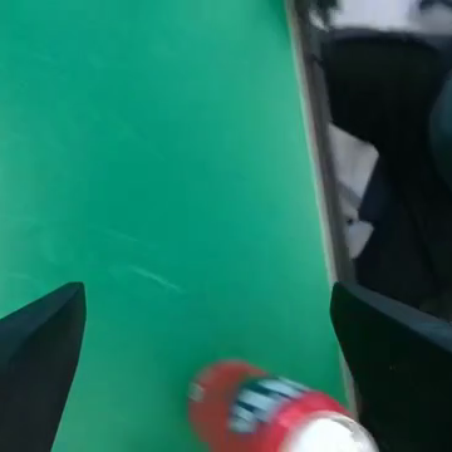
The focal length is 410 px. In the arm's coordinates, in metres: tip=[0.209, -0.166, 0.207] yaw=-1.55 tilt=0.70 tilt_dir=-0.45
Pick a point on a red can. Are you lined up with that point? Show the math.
Red can: at (259, 413)
Spot straight below the gripper: (86, 325)
Gap right in the image ≈ 0.081 m
Gap up in the image ≈ -0.049 m
Image right, in the arm's axes = (cos(yaw), sin(yaw)) = (cos(-1.55), sin(-1.55)) = (0.021, -1.000)
Image up, in the arm's axes = (-sin(yaw), cos(yaw)) = (1.000, 0.021)
Move = gap right × image right + gap up × image up = 0.081 × (0.021, -1.000) + (-0.049) × (1.000, 0.021) = (-0.047, -0.082) m
Goal = tip + move = (0.209, -0.166) + (-0.047, -0.082) = (0.162, -0.248) m
Length of the move = √((-0.047)² + (-0.082)²) = 0.095 m
Lined up (within 0.02 m)? 0.095 ≥ 0.02, so no
